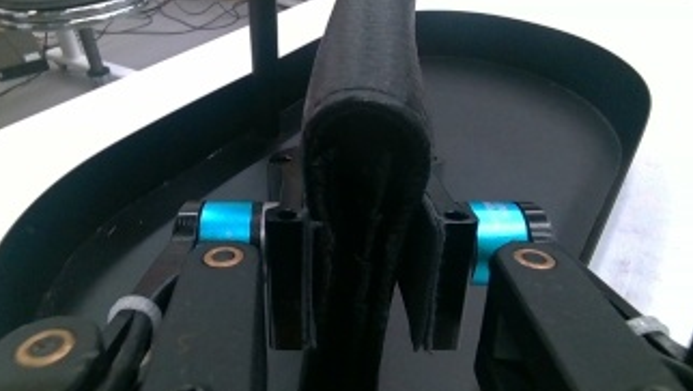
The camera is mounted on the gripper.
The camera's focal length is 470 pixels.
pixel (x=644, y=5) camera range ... 15 in
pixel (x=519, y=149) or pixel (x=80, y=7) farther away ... pixel (x=80, y=7)
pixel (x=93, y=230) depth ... 7 in
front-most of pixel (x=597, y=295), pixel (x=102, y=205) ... pixel (x=597, y=295)
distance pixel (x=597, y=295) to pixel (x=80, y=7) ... 37 in
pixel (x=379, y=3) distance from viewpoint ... 3 in
